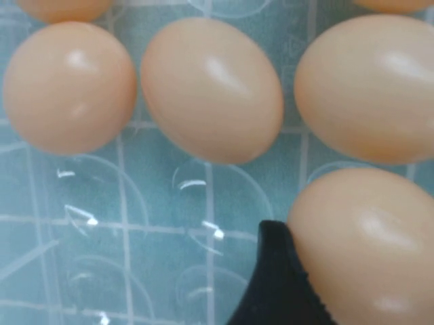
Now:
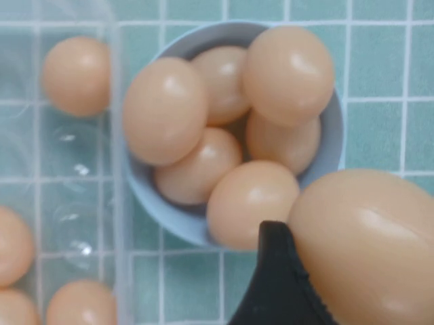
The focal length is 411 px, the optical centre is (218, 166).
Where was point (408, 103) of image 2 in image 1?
out of view
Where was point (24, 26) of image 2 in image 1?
out of view
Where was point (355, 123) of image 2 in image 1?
out of view
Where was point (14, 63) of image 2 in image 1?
out of view
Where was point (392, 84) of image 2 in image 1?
out of view
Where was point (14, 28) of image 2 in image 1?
out of view
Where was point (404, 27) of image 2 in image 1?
out of view
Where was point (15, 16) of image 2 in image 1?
out of view
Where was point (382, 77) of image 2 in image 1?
out of view
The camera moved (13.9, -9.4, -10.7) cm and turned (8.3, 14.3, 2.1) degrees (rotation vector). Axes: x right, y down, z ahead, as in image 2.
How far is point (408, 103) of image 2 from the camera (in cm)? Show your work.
Match in image 1: out of view, so can't triangulate
Depth by eye ≈ 27.6 cm
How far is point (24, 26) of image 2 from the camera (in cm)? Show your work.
Match in image 1: out of view, so can't triangulate
Depth by eye ≈ 27.0 cm
